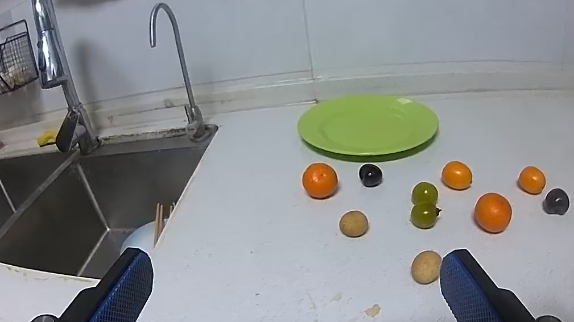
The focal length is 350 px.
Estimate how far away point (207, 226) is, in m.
0.381
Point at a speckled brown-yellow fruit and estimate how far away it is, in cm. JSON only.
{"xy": [425, 267], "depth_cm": 26.6}
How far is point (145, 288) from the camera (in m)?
0.097
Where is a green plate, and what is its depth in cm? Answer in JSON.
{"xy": [358, 124], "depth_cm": 56.0}
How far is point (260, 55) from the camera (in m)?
0.654
